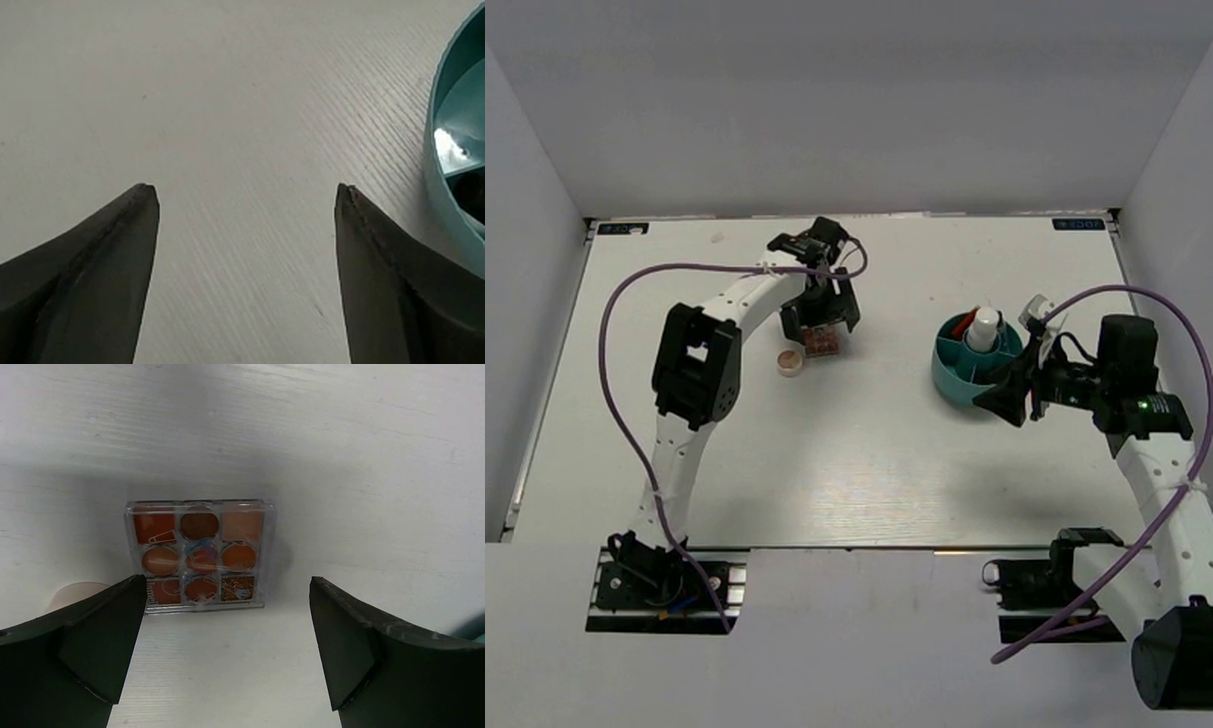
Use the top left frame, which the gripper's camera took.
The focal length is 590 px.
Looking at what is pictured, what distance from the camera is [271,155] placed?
34.9 centimetres

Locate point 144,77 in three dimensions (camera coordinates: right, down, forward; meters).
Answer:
(-0.064, -0.069, 0.381)

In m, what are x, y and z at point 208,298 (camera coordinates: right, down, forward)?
(-0.019, 0.066, 0.339)

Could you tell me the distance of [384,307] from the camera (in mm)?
92

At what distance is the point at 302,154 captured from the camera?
1.131ft

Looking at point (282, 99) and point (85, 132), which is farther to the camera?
point (85, 132)

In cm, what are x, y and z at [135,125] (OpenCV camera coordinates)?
(-6.8, -3.6, 37.5)

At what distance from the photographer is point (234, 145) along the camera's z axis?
0.356 meters

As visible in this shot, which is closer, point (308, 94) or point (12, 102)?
point (308, 94)

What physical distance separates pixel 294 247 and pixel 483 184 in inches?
5.05

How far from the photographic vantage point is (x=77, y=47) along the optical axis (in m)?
0.399

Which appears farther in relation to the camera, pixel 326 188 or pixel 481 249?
pixel 326 188

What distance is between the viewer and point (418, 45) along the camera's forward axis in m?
0.342

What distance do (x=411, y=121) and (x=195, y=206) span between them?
13.7 centimetres

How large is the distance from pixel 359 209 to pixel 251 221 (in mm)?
221

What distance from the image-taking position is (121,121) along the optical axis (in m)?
0.378

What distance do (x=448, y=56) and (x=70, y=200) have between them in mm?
244

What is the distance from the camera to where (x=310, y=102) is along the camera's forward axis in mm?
351

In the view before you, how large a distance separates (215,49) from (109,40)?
76mm

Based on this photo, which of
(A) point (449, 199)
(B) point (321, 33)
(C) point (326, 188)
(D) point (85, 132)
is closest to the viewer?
(A) point (449, 199)

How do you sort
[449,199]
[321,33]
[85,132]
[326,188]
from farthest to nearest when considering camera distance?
[85,132] > [321,33] > [326,188] > [449,199]

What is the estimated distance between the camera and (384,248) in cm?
10.0

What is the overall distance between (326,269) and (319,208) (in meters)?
0.034
